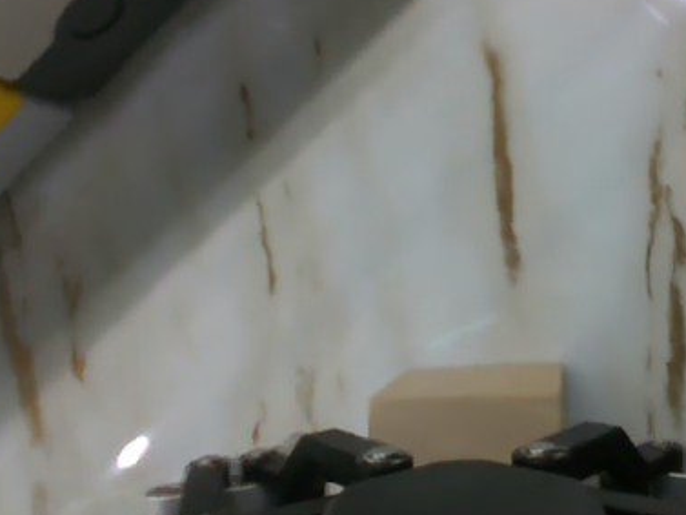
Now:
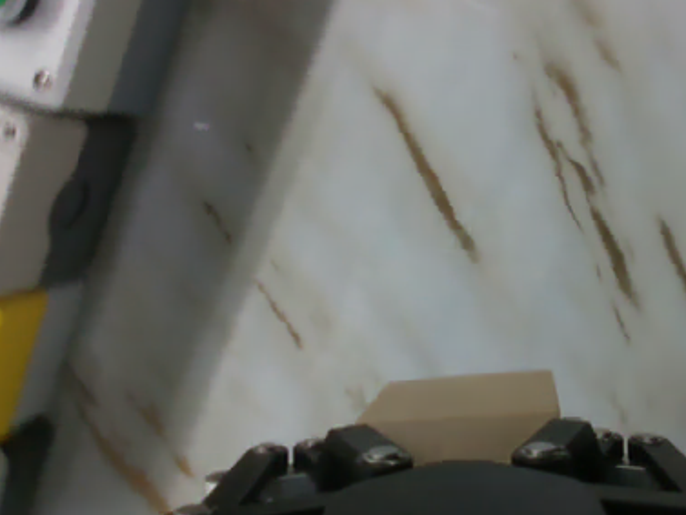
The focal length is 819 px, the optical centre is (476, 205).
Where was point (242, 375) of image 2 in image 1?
[192, 295]
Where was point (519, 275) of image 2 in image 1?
[553, 320]
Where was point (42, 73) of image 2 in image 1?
out of view
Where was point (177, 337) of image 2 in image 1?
[142, 220]
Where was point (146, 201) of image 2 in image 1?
[181, 57]
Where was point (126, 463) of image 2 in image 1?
[18, 336]
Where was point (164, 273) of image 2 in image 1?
[162, 144]
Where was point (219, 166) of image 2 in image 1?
[276, 53]
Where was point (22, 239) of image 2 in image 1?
[21, 15]
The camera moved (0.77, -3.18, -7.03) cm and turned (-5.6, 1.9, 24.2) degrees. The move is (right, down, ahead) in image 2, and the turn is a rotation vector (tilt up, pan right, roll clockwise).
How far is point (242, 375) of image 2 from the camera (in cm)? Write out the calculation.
Match in image 1: (192, 295)
Lens distortion: small
Corrected for the turn = (192, 295) rotated by (5.6, -1.9, -24.2) degrees = (211, 331)
Parallax in y = 331 - 375 = -44 px
Pixels from centre = 331 - 205 = 126 px
Depth = (focal length * move down - pixels from centre * move ahead) / parallax = (819 * (-3.18) - 126 * (-7.03)) / (-44) = (-2604.42 - (-885.78)) / (-44) = -1718.64 / (-44) = 39.1 cm
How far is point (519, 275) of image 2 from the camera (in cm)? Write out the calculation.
Match in image 1: (553, 320)
Lens distortion: small
Corrected for the turn = (553, 320) rotated by (5.6, -1.9, -24.2) degrees = (549, 206)
Parallax in y = 206 - 275 = -69 px
Pixels from centre = 206 - 205 = 1 px
Depth = (focal length * move down - pixels from centre * move ahead) / parallax = (819 * (-3.18) - 1 * (-7.03)) / (-69) = (-2604.42 - (-7.03)) / (-69) = -2597.39 / (-69) = 37.6 cm
